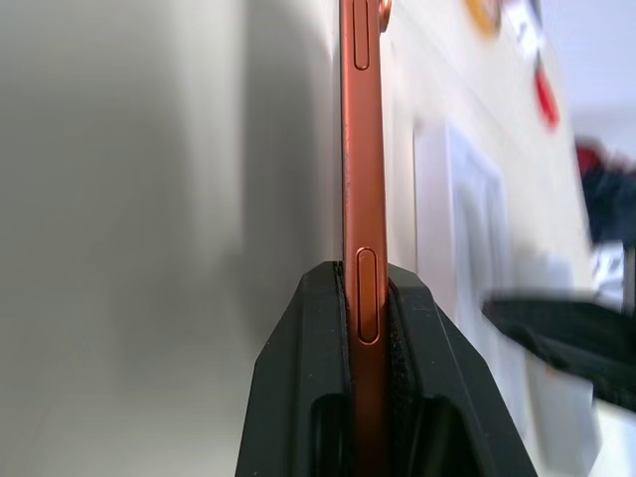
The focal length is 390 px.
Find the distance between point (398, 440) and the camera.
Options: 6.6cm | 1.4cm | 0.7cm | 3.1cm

6.6cm

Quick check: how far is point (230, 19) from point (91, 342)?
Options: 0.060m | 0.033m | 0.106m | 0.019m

0.106m

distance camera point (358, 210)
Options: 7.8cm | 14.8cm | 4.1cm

7.8cm

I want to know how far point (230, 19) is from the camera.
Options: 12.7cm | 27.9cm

12.7cm

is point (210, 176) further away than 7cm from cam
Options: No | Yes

Yes

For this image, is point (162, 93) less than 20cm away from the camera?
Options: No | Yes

Yes

